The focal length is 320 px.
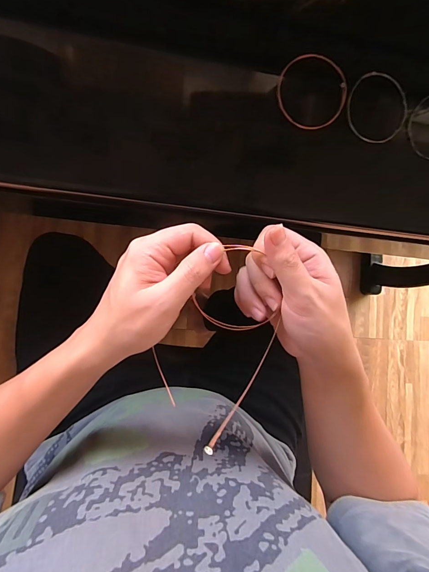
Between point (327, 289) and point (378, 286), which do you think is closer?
point (327, 289)

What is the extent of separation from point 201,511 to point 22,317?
44.0cm

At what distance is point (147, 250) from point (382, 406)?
126.7cm

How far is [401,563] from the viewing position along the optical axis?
0.757 feet

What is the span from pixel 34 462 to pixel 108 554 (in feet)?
0.999

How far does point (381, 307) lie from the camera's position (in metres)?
1.204

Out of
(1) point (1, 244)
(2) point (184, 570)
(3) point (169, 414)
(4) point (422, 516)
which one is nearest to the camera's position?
(2) point (184, 570)

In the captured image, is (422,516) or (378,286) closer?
(422,516)

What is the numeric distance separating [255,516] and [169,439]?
12.6 centimetres

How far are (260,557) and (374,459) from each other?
0.155 meters

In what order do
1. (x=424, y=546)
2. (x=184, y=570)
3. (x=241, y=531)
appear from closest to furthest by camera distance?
(x=184, y=570) → (x=241, y=531) → (x=424, y=546)

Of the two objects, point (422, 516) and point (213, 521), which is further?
point (422, 516)

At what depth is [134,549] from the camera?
0.199m

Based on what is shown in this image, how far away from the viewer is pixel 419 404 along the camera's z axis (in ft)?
3.954

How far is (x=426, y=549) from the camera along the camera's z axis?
0.257 metres

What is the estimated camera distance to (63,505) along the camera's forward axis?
225 mm

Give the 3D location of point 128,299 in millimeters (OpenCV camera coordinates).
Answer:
(-58, 9, 216)

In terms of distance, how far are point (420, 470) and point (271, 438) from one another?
3.635 ft

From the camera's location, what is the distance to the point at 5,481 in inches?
11.34

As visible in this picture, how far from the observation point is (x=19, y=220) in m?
1.039

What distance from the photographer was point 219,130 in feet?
4.389

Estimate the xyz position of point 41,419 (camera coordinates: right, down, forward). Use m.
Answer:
(-0.139, 0.107, 0.257)

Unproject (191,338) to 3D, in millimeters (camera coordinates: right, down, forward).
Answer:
(-78, 178, 1088)
